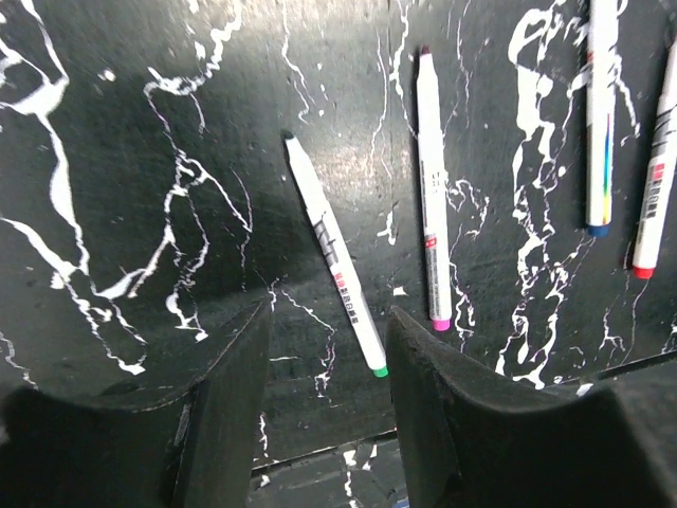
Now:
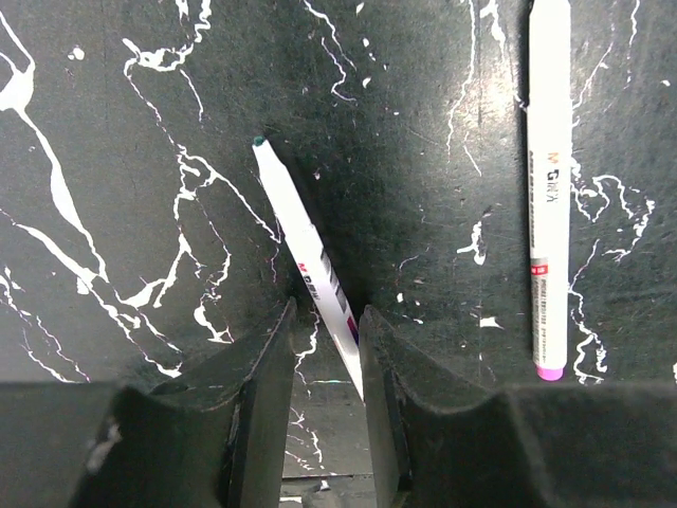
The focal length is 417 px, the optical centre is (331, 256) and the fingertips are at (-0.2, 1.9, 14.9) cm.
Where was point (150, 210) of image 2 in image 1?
[144, 204]
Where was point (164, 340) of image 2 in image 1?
[132, 332]
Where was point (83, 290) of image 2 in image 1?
[57, 285]
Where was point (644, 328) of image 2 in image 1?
[493, 288]
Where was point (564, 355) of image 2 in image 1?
[449, 311]
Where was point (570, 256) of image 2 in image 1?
[448, 235]
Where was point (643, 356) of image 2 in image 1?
[494, 310]
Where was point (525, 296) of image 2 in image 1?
[421, 268]
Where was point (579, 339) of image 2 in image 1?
[456, 300]
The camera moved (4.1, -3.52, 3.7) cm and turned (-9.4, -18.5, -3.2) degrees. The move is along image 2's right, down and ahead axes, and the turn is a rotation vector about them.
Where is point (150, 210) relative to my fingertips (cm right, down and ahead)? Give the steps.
Match in image 1: (144, 204)
Lens distortion: small
With the camera's turn undone = (144, 204) rotated by (9.4, 18.5, 3.2) degrees = (291, 133)
Disparity in x = 291 - 150 = 141 px
Pixels from centre = 291 - 331 = -40 px
Depth = (focal length * move right - pixels from centre * move ahead) / disparity = (417 * 4.1 - (-40) * 3.7) / 141 = (1709.7 - (-148)) / 141 = 1857.7 / 141 = 13.2 cm
Right of the camera = (x - centre x) * depth / focal length = (150 - 331) * 13.2 / 417 = -5.7 cm
Down from the camera = (y - centre y) * depth / focal length = (210 - 256) * 13.2 / 417 = -1.5 cm
Offset = (right, down, depth) - fingertips = (-5.7, -1.5, 13.2) - (-0.2, 1.9, 14.9) = (-5.5, -3.4, -1.7) cm
Between the fingers? no
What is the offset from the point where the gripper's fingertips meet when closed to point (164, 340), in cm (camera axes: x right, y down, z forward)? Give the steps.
Match in image 1: (132, 332)
Lens distortion: small
With the camera's turn undone = (132, 332) rotated by (9.4, 18.5, 3.2) degrees = (280, 252)
Disparity in x = 280 - 164 = 116 px
Pixels from centre = 280 - 331 = -51 px
Depth = (focal length * move right - pixels from centre * move ahead) / disparity = (417 * 4.1 - (-51) * 3.7) / 116 = (1709.7 - (-188.7)) / 116 = 1898.4 / 116 = 16.4 cm
Right of the camera = (x - centre x) * depth / focal length = (164 - 331) * 16.4 / 417 = -6.6 cm
Down from the camera = (y - centre y) * depth / focal length = (340 - 256) * 16.4 / 417 = 3.3 cm
Offset = (right, down, depth) - fingertips = (-6.6, 3.3, 16.4) - (-0.2, 1.9, 14.9) = (-6.4, 1.4, 1.5) cm
Between the fingers? no
